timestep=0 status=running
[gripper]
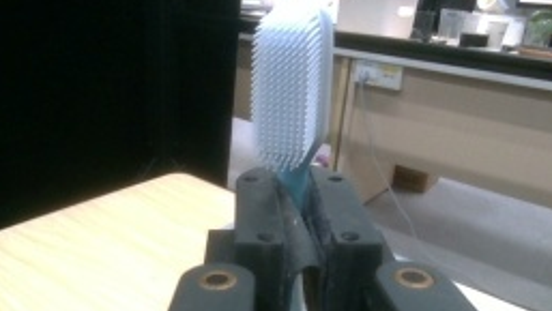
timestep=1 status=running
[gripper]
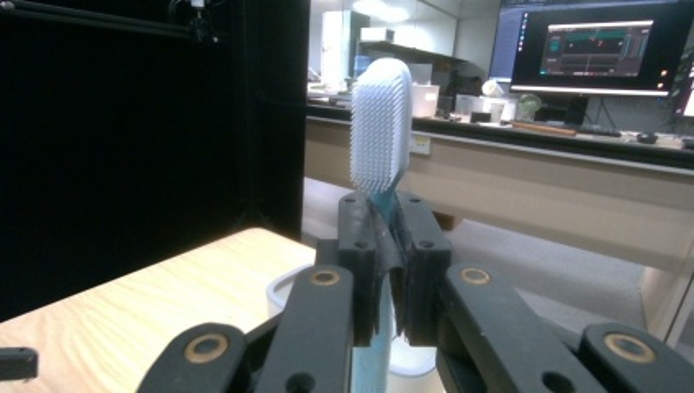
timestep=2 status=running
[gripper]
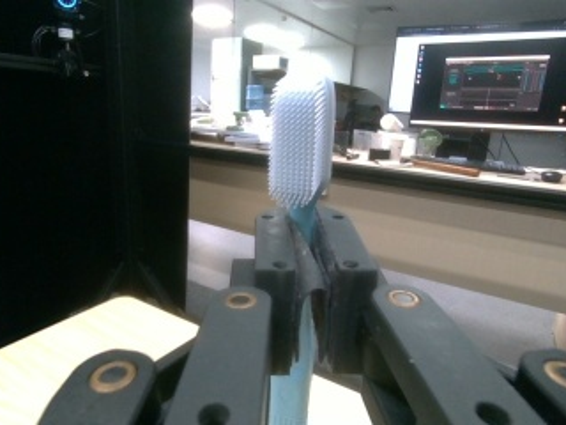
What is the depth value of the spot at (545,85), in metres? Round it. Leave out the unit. 1.5
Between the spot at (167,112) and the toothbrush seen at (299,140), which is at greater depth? spot at (167,112)
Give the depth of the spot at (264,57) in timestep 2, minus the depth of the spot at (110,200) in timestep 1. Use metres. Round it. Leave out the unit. 3.4
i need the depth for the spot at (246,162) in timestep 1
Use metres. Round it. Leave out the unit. 1.5
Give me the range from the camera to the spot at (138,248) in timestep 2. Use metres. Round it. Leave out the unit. 1.5
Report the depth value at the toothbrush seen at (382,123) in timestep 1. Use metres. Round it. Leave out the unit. 0.1
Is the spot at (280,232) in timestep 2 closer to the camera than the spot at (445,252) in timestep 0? yes
